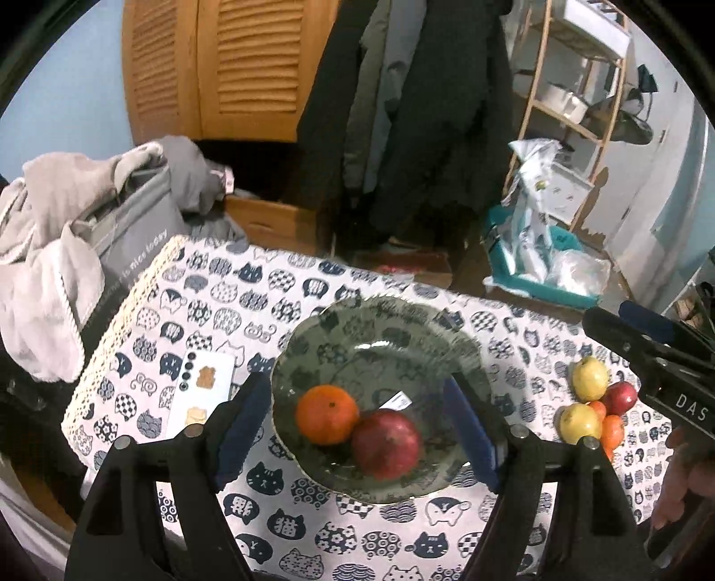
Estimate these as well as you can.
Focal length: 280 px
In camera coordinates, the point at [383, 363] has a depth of 0.351 m.
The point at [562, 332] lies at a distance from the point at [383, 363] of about 0.334 m.
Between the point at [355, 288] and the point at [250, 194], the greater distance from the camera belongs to the point at [250, 194].
